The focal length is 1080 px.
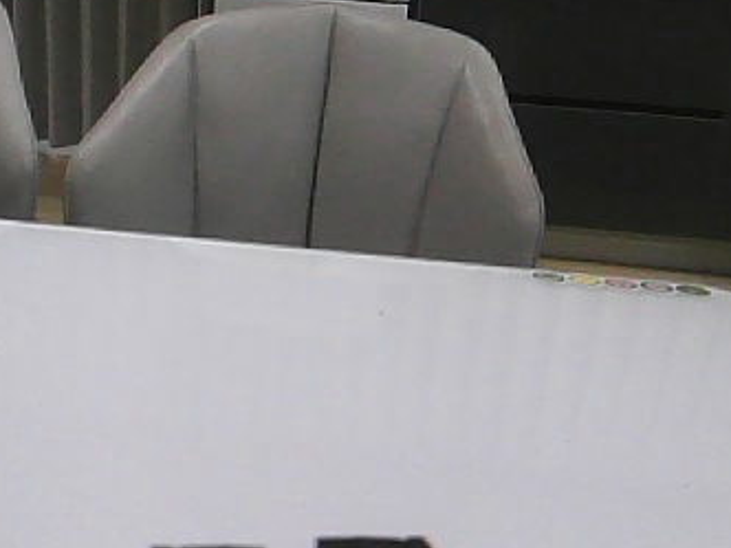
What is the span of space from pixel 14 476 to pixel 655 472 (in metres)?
0.33

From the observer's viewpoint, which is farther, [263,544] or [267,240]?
[267,240]

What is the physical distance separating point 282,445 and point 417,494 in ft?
0.26

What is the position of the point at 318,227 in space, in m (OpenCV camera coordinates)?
(-0.052, -0.050, 1.184)

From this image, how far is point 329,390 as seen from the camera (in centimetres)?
63.6

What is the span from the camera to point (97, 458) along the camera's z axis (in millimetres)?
530

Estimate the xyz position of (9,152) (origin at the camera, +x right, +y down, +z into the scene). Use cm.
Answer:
(-35.5, -12.1, 106.4)

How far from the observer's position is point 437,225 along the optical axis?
1120mm

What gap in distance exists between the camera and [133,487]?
1.661 feet

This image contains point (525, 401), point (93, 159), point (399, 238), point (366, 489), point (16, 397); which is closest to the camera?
point (366, 489)

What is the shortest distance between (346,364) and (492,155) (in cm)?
45.7

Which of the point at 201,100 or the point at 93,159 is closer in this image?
the point at 93,159

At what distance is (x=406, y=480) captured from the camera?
0.54m

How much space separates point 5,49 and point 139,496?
0.78 meters

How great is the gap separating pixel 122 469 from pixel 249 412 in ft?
0.31

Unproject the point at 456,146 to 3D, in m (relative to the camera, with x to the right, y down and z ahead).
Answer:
(0.091, -0.128, 1.111)

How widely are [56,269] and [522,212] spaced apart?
0.46 m

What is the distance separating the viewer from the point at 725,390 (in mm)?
697

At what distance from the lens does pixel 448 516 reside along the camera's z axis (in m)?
0.52

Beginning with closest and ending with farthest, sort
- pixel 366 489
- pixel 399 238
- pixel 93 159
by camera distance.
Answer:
1. pixel 366 489
2. pixel 93 159
3. pixel 399 238

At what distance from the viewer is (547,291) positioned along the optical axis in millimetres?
838

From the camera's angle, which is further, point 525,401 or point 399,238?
point 399,238

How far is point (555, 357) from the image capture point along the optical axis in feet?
2.36
